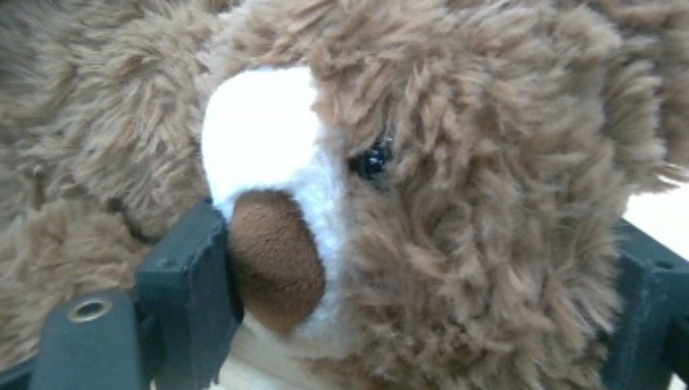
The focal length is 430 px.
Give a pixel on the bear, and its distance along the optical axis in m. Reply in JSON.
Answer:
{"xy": [450, 153], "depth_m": 0.067}

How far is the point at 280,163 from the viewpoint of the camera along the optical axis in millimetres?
76

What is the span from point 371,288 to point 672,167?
0.054 meters

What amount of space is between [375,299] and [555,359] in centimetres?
3.2

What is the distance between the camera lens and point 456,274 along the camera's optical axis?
6.9 cm

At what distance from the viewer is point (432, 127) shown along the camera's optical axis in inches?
2.61

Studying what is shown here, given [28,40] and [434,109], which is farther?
[28,40]

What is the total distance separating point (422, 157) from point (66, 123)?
119 millimetres

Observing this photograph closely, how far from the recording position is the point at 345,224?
0.247 ft

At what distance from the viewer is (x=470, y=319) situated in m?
0.070

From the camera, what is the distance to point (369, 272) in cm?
7.5

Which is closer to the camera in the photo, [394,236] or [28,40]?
[394,236]

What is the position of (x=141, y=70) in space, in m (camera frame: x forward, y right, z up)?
(0.121, -0.057, 0.035)

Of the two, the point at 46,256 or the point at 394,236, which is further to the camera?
the point at 46,256

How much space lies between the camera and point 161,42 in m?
0.118

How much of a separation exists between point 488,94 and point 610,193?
0.083 feet

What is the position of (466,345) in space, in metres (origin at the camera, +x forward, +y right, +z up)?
(0.073, 0.021, -0.026)

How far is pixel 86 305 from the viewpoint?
67 mm
